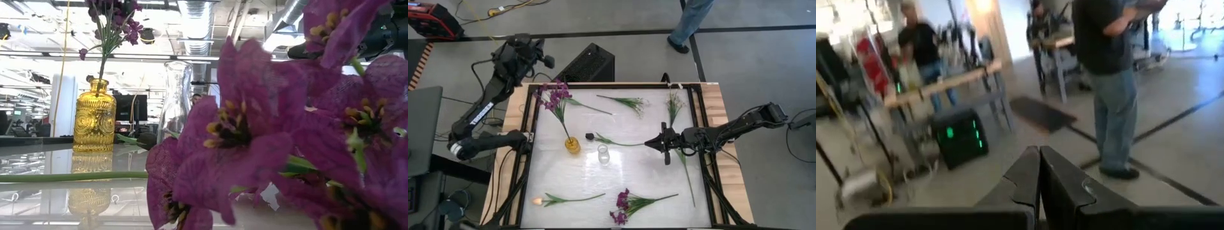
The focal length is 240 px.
(1) Which is at less depth: the person seen at (1108, 68) or the point at (1166, 110)?
Solution: The person seen at (1108, 68)
(2) is the point at (1173, 141) more distant from the lens than the point at (979, 161)
(Y/N)
Solution: N
(3) The point at (874, 19) closer than 2 meters to the lens? (Y/N)
Solution: N
(4) The point at (935, 7) — depth, in meters?
Solution: 3.59 meters
